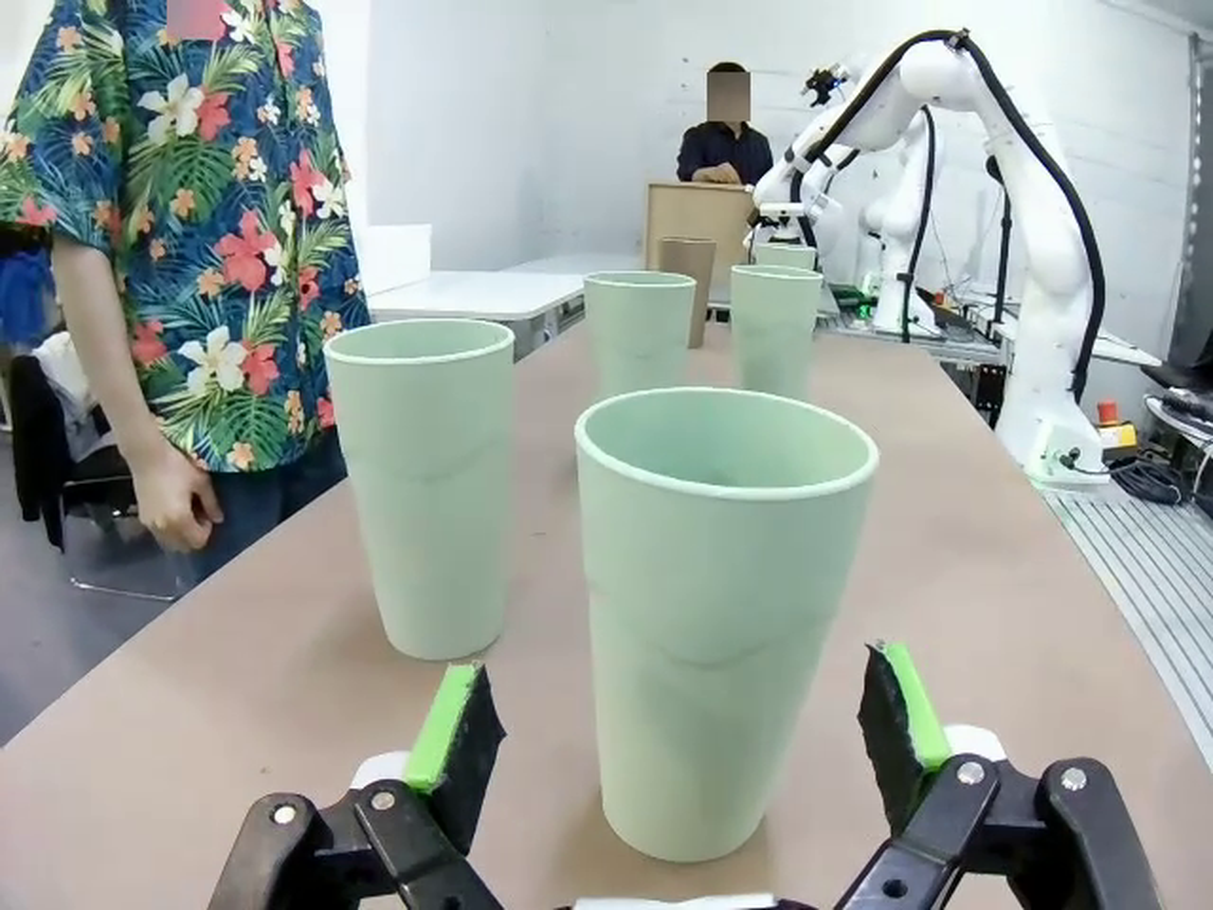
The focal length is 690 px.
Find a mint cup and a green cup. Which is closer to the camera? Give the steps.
Mint cup: pixel (723, 493), depth ~ 16.2 cm
Green cup: pixel (637, 311), depth ~ 49.6 cm
Compare the depths: 16.2 < 49.6
Answer: mint cup
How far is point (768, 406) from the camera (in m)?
0.233
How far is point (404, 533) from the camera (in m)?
0.307
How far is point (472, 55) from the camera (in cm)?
239.9
